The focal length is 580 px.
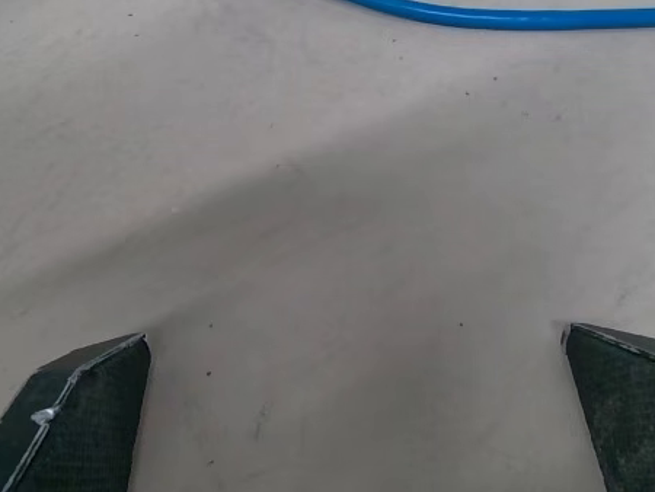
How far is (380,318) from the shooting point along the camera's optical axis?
0.353ft

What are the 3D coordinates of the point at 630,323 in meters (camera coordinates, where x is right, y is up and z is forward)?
(0.056, -0.014, 0.107)

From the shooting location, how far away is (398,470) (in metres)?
0.09

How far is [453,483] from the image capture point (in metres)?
0.09

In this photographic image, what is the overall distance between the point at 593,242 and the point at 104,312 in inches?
3.88

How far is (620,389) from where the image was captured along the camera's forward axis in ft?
0.27

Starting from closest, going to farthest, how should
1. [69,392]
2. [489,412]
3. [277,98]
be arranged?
[69,392] → [489,412] → [277,98]

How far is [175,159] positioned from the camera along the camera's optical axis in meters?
0.14

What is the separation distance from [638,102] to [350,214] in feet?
0.26

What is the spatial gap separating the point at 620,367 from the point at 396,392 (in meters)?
0.04

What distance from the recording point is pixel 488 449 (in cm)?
9.2

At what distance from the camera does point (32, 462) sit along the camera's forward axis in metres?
0.06

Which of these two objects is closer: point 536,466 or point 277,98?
point 536,466

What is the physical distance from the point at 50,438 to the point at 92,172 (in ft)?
0.28

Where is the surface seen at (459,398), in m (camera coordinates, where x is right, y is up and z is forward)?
(0.023, -0.026, 0.098)

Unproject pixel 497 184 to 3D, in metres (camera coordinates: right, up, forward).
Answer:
(0.037, 0.013, 0.128)

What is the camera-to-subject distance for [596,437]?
0.301 feet

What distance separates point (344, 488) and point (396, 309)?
3.5cm

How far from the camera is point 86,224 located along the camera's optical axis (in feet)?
0.40

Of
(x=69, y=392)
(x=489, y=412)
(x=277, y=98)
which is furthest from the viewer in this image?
(x=277, y=98)

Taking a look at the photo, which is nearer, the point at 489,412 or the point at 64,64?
the point at 489,412

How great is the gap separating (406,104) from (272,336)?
0.07 metres

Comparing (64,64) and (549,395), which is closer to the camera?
(549,395)
